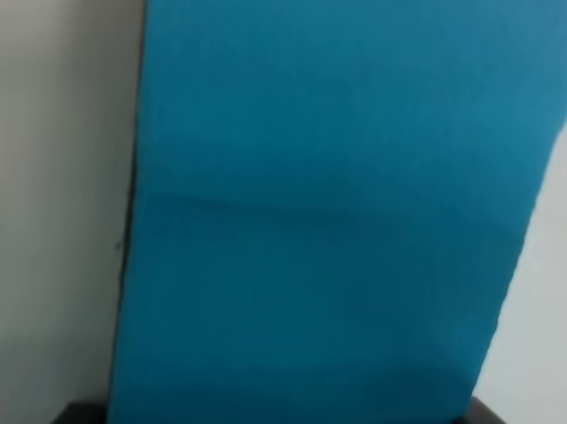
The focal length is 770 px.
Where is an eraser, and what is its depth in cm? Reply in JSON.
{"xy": [346, 256], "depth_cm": 10.6}
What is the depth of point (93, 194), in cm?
10.7
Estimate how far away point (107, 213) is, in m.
0.108
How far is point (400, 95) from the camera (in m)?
0.099
